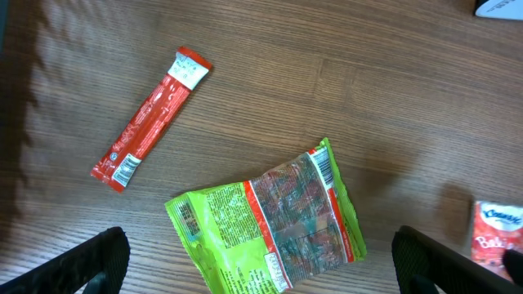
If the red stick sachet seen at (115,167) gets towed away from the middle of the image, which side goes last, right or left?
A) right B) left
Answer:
A
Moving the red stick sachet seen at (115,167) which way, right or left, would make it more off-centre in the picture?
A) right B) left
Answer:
B
